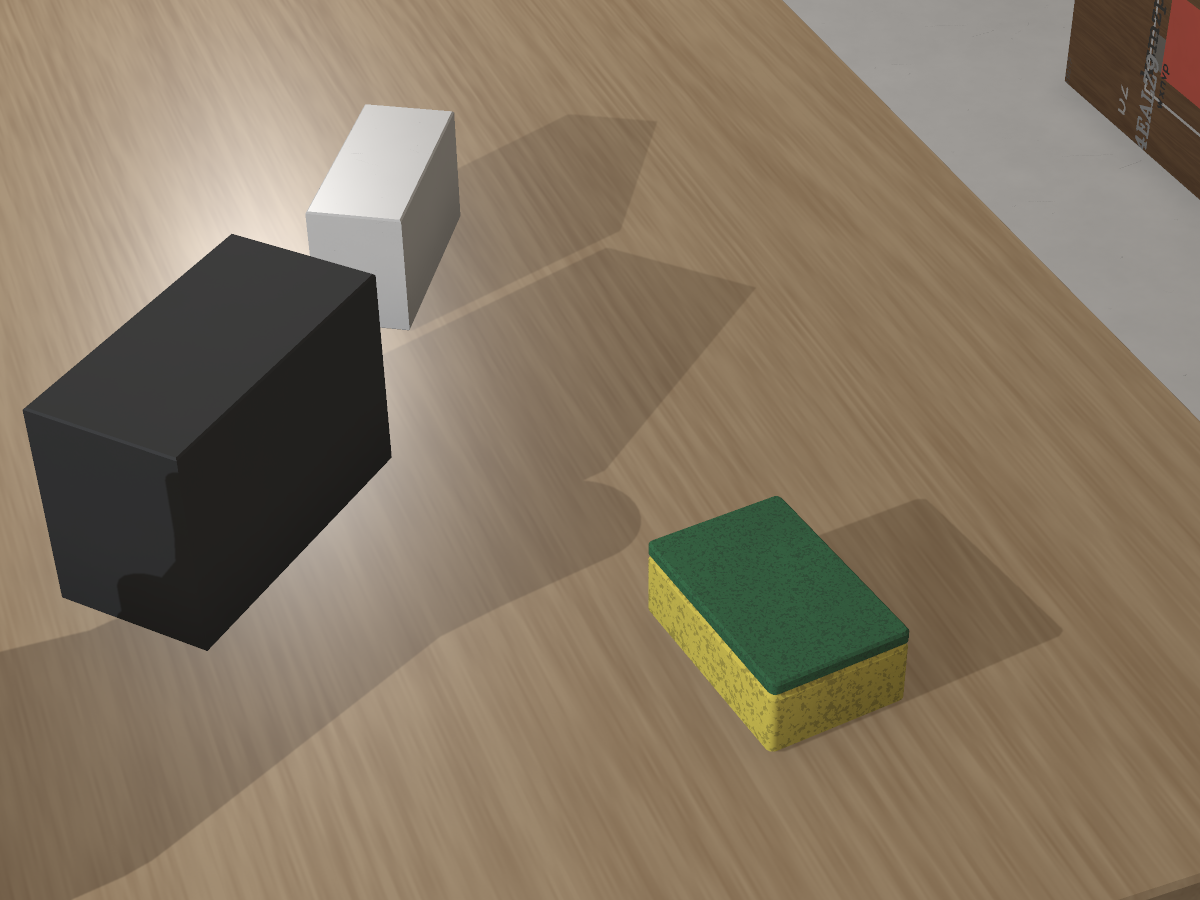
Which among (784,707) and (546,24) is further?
(546,24)

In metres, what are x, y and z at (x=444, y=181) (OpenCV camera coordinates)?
(-0.071, -0.122, 1.039)

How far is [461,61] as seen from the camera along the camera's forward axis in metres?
1.200

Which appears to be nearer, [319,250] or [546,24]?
[319,250]

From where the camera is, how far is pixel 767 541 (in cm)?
83.4

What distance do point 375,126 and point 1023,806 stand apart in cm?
44.6

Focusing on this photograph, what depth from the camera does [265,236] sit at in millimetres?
1067

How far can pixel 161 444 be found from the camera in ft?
2.601

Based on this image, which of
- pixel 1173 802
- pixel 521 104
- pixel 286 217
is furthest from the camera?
pixel 521 104

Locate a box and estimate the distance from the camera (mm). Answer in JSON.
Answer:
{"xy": [212, 438], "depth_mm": 803}

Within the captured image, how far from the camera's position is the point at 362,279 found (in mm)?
873

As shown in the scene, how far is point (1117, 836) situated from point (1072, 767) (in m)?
0.034

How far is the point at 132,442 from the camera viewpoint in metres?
0.794

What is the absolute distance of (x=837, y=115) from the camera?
1.150 m

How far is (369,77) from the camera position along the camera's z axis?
1.188m

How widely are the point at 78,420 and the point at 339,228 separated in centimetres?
20.5

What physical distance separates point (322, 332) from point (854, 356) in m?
0.251

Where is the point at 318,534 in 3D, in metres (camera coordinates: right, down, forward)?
(-0.110, 0.033, 0.894)
